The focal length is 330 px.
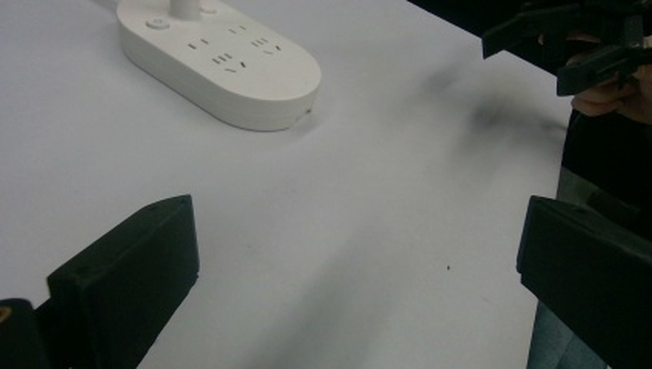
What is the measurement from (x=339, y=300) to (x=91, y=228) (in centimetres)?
13.6

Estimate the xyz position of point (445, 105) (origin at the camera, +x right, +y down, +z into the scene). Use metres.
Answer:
(0.129, -0.084, 0.355)

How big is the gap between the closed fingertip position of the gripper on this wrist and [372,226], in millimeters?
114

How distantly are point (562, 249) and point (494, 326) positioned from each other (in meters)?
0.15

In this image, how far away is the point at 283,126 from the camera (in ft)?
0.84

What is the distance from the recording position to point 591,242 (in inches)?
2.68

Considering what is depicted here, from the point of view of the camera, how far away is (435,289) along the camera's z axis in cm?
20.4

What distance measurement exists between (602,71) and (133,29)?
0.34 m

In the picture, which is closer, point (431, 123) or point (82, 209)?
point (82, 209)

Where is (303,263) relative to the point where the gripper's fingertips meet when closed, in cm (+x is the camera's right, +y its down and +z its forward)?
(-2.3, 3.9, 7.9)

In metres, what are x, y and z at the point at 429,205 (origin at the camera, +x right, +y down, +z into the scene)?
(0.079, 0.016, 0.250)

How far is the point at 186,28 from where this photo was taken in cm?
26.3

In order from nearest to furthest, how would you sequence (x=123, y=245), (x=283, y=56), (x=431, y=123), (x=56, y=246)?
(x=123, y=245) < (x=56, y=246) < (x=283, y=56) < (x=431, y=123)

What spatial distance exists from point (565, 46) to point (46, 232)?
413mm

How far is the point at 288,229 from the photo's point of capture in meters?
0.20

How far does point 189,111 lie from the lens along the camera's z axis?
247mm

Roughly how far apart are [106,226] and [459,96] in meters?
0.36

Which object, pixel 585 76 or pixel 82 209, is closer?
pixel 82 209

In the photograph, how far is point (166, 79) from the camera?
25.2 cm

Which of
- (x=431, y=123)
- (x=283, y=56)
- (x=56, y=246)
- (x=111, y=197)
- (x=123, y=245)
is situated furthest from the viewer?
(x=431, y=123)

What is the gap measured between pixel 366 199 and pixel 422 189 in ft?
0.17

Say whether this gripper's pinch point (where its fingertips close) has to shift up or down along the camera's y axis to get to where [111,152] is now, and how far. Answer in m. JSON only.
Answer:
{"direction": "up", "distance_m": 0.026}

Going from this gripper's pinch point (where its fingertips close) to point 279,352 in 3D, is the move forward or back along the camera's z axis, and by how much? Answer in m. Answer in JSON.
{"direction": "forward", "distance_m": 0.046}

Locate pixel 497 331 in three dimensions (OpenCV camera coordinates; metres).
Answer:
(0.103, 0.088, 0.196)

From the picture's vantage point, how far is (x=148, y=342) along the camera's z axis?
0.07 meters

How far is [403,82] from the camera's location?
0.36 metres

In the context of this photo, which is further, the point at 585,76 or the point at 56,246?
the point at 585,76
